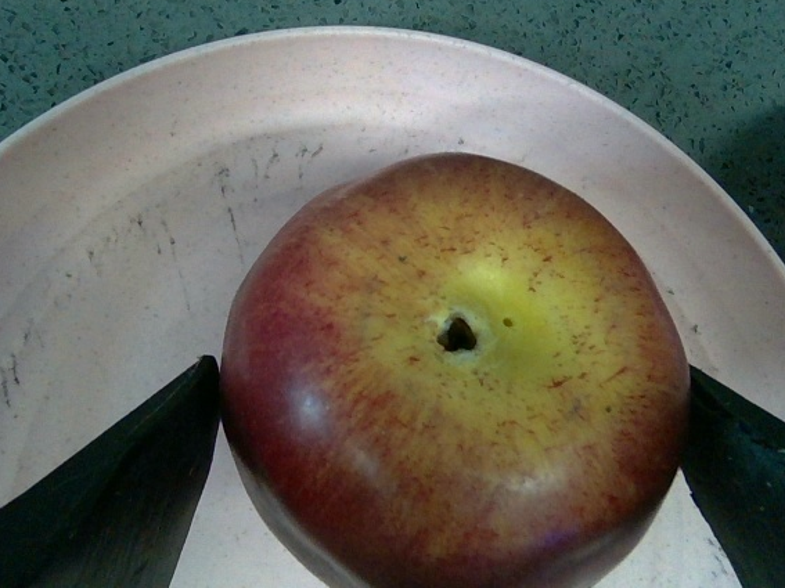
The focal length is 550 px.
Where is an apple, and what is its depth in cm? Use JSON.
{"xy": [456, 370], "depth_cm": 7.4}
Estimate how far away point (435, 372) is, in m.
0.073
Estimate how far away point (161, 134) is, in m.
0.133
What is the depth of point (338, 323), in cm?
7.6
